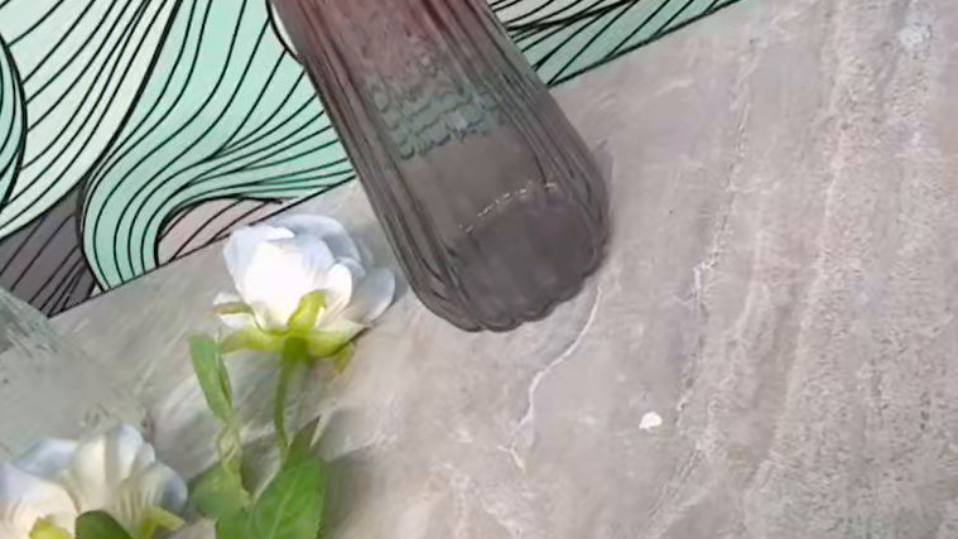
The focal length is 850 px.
(1) Work out how far the white rose at pixel (294, 255) is from the camera's viewpoint. Reply in plain English.
Solution: Seen from the camera, the white rose at pixel (294, 255) lies at a depth of 40.8 centimetres.
(2) Can I get the width of the white rose at pixel (294, 255)? Reply in plain English.
Solution: Width-wise, the white rose at pixel (294, 255) comes in at 8.2 centimetres.
